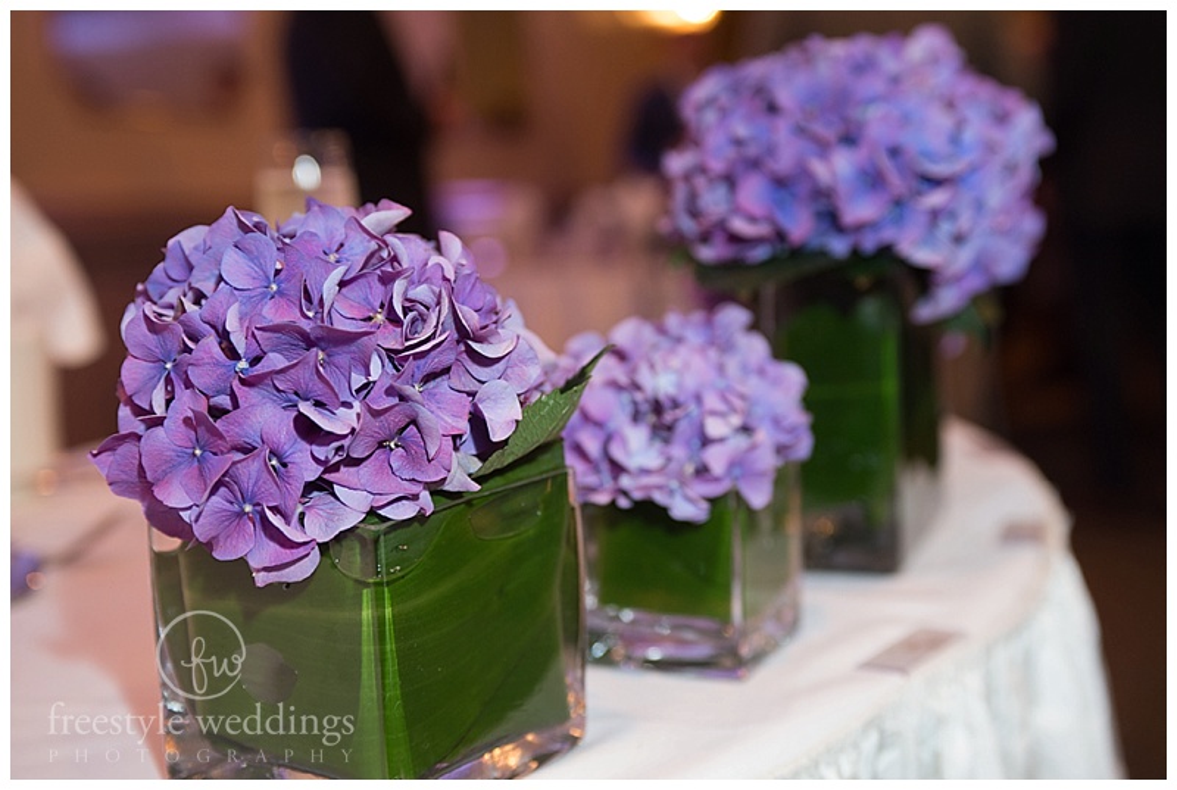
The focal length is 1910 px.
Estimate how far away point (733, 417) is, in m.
0.868
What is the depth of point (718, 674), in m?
0.881
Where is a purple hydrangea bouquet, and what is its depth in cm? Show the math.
Location: (350, 500)
Edge pixels: (253, 214), (439, 774)
Size in pixels = sqrt((439 - 253)^2 + (774 - 214)^2) = 590 px
Real size ≈ 22.3 cm
Depth = focal length * real size / size in pixels = 1910 * 22.3 / 590 = 72.2 cm
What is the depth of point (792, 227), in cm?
102.9
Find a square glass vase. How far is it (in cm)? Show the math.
Location: (387, 646)
Edge pixels: (164, 699), (581, 599)
Size in pixels = sqrt((581 - 164)^2 + (699 - 599)^2) = 429 px
Real size ≈ 16.7 cm
Depth = focal length * real size / size in pixels = 1910 * 16.7 / 429 = 74.4 cm
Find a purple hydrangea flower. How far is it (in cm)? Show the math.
Location: (309, 381)
Edge pixels: (93, 456), (517, 315)
Size in pixels = sqrt((517 - 93)^2 + (456 - 315)^2) = 447 px
Real size ≈ 16.5 cm
Depth = focal length * real size / size in pixels = 1910 * 16.5 / 447 = 70.5 cm
